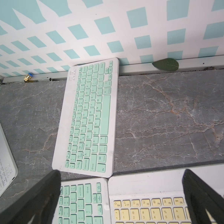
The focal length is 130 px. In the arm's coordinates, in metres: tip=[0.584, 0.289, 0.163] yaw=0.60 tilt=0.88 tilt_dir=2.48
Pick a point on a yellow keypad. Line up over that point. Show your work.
Yellow keypad: at (158, 200)
Spot straight below the gripper: (149, 169)
Gap right in the picture ≈ 0.011 m
Gap up in the picture ≈ -0.043 m
Picture right, in the arm's axes = (cos(yaw), sin(yaw)) = (cos(0.60), sin(0.60)) = (0.825, 0.565)
Picture up, in the arm's axes = (-sin(yaw), cos(yaw)) = (-0.565, 0.825)
Move = gap right × picture right + gap up × picture up = 0.011 × (0.825, 0.565) + (-0.043) × (-0.565, 0.825) = (0.033, -0.029) m
Target = tip + move = (0.584, 0.289) + (0.033, -0.029) = (0.617, 0.260) m
Distance to move = √(0.033² + (-0.029)²) = 0.044 m
Already lined up (within 0.02 m)? 0.044 ≥ 0.02, so no
